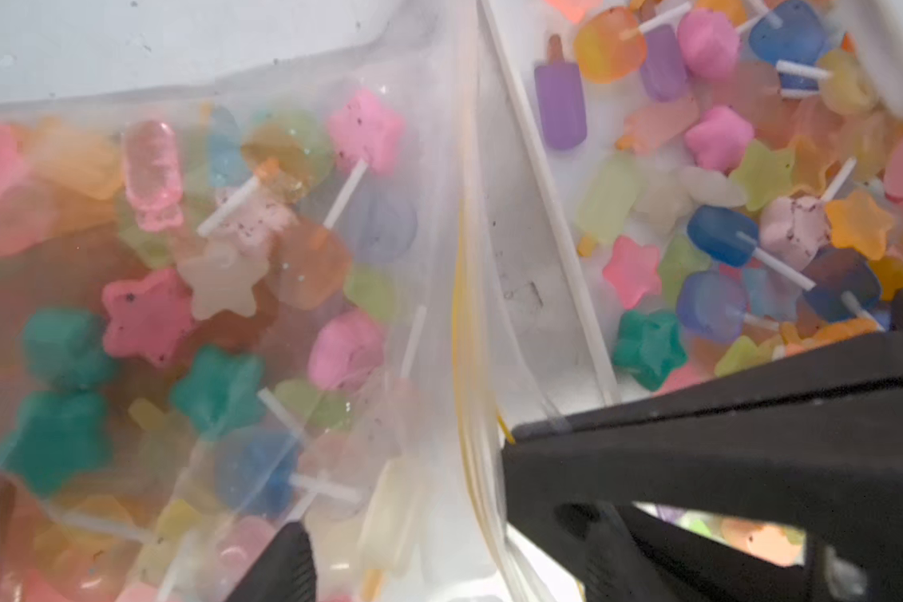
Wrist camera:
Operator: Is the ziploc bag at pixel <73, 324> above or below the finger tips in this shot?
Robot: above
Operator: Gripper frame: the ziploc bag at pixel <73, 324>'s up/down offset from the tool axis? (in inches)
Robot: up by 0.5
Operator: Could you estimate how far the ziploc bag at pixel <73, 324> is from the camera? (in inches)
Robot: 5.2
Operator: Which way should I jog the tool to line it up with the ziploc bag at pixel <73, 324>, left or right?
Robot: left
